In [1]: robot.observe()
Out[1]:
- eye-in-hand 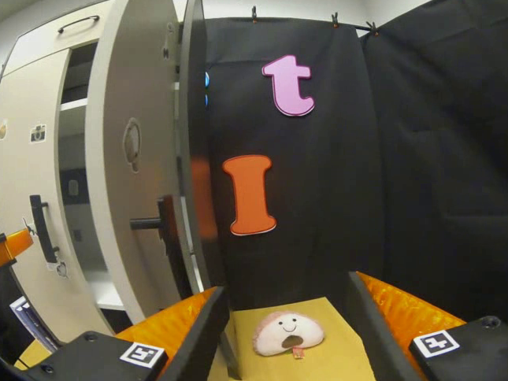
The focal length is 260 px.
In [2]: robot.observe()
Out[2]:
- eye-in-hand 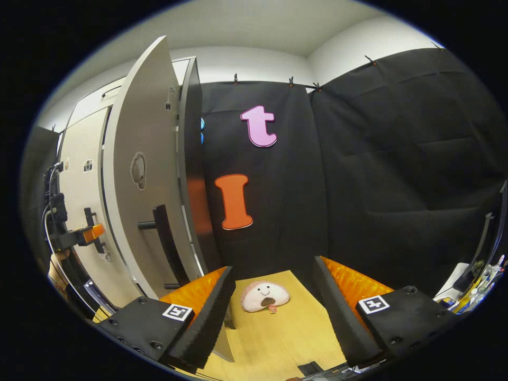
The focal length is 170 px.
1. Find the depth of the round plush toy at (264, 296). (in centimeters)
49.5 cm
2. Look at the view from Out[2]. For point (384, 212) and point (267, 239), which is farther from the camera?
point (267, 239)
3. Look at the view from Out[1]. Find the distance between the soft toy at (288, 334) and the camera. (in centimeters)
52.5 cm
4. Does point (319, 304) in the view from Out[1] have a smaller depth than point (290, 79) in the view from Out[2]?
yes
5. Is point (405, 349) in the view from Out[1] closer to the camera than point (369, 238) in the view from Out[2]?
yes
